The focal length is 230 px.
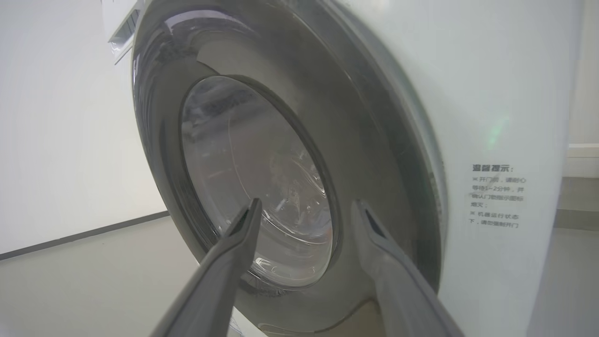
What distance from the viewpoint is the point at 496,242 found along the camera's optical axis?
0.16 m

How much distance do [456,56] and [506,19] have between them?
0.088ft

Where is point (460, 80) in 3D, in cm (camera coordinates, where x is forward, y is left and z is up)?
(13.6, -9.9, 6.4)

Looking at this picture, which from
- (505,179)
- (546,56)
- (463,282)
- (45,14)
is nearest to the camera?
(546,56)

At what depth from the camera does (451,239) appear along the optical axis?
6.94 inches

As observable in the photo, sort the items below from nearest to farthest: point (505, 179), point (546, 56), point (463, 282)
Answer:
point (546, 56) → point (505, 179) → point (463, 282)

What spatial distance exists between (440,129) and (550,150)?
0.193ft

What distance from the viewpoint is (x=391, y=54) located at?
15.3 cm

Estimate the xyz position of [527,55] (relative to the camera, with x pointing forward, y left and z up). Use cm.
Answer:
(11.4, -12.2, 6.9)

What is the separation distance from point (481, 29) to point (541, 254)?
0.15 m

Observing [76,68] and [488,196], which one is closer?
[488,196]

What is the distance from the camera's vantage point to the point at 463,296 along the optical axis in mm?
189

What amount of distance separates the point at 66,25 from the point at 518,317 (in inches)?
72.59

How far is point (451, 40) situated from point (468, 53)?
12mm

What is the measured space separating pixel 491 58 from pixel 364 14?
8.2 cm

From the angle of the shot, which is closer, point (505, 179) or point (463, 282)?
point (505, 179)

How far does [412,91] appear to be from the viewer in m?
0.15

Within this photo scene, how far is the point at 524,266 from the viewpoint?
0.502 ft

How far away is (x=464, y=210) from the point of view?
0.16 meters

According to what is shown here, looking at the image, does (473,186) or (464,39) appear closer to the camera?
(464,39)

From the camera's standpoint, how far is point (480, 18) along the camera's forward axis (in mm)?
120

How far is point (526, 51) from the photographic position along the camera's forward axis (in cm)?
11.4

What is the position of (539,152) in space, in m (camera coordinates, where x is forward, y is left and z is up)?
(0.126, -0.140, 0.020)
